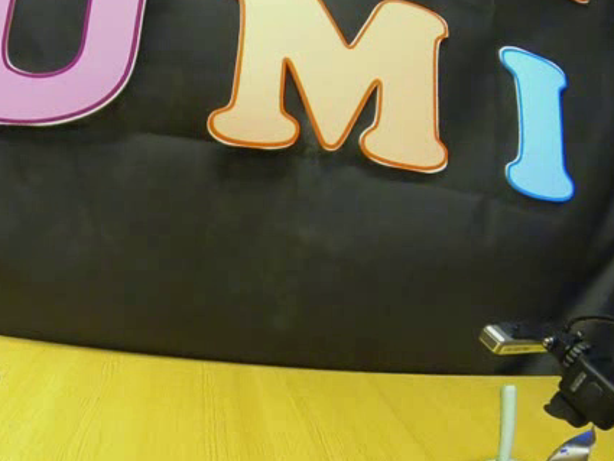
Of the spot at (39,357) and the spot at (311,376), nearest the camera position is the spot at (39,357).
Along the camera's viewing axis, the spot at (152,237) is five hundred forty-eight millimetres out.
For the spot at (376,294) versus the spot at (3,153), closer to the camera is the spot at (3,153).
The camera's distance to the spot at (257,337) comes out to six hundred twenty-two millimetres.
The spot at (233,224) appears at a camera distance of five hundred seventy-nine millimetres.
